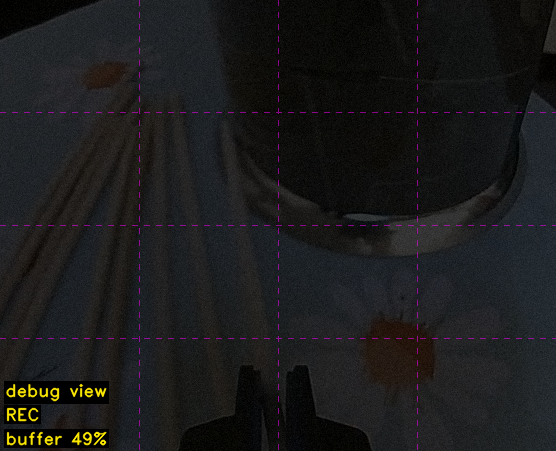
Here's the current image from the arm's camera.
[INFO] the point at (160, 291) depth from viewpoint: 16.2 centimeters
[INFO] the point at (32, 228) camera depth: 18.4 centimeters
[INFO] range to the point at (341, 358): 14.6 centimeters
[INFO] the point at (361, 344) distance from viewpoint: 14.8 centimeters
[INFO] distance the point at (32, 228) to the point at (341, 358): 12.2 centimeters
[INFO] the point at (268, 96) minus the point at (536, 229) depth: -2.5 centimeters
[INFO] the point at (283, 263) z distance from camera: 16.7 centimeters
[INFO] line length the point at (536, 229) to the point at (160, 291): 12.8 centimeters
